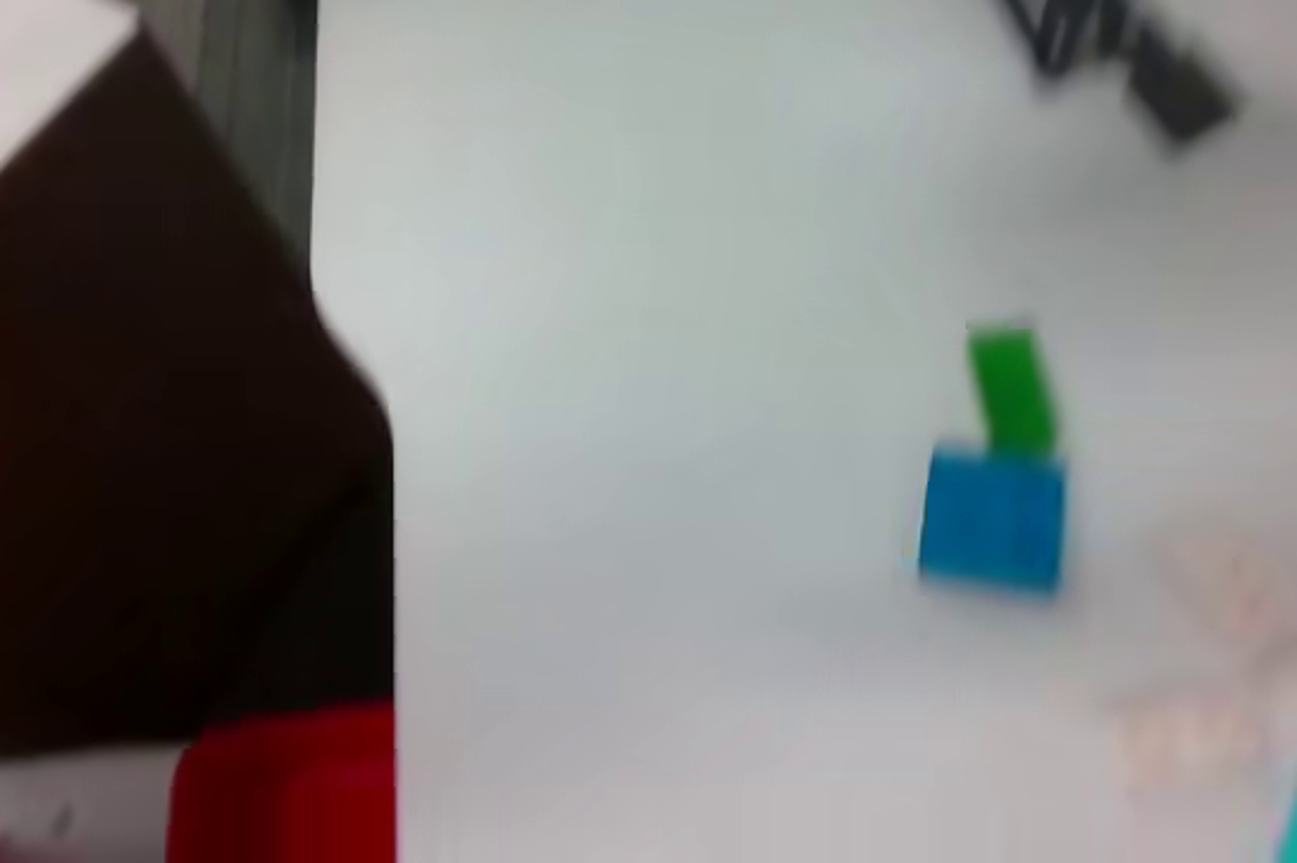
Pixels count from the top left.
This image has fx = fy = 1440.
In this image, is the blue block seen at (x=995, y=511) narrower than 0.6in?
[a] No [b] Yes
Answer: a
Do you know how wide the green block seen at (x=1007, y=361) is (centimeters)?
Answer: 1.6cm
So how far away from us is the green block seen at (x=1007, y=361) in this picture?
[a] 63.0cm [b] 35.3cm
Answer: b
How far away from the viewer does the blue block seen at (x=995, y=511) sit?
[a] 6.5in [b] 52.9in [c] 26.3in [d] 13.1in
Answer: d
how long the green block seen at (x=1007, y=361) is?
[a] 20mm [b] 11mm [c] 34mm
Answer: c
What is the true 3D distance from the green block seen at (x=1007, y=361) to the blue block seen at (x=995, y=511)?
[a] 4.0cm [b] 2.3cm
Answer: a
